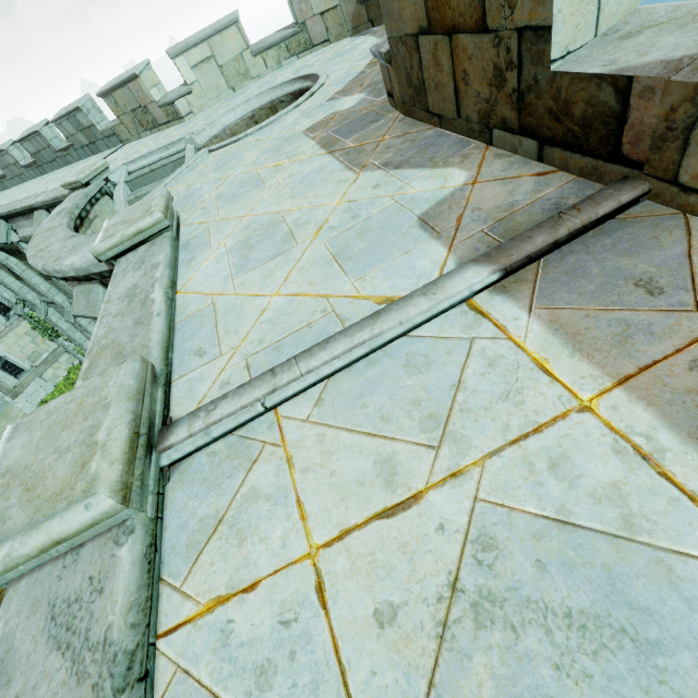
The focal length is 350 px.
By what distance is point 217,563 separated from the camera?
4.93 feet

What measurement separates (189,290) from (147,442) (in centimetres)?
174

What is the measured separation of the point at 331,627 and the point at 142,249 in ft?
13.7

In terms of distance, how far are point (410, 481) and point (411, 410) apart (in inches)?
12.9

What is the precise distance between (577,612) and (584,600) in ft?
0.13

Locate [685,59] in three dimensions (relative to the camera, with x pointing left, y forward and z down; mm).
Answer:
(-1520, 1576, -1308)

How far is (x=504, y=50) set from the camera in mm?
2316

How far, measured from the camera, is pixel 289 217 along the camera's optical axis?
3477mm

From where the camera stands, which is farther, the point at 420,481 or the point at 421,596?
the point at 420,481

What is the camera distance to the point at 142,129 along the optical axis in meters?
11.4

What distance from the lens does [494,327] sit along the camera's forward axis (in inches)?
69.2

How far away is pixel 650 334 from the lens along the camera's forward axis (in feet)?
4.77

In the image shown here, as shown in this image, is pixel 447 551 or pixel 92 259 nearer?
pixel 447 551

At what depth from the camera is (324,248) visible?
2.86 meters

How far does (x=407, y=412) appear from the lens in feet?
5.35

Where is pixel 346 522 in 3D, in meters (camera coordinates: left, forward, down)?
(0.01, 1.42, 0.71)

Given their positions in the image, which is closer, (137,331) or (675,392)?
(675,392)

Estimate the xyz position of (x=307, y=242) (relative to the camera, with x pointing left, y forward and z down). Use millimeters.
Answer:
(364, 3021, -921)

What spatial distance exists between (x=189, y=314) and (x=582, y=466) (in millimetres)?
2875

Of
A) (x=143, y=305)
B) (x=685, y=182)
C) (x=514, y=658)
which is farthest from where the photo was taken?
(x=143, y=305)

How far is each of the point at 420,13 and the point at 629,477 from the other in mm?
3691

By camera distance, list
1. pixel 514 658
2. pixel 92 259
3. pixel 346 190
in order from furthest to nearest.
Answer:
pixel 92 259, pixel 346 190, pixel 514 658

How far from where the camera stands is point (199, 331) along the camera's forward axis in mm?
2742
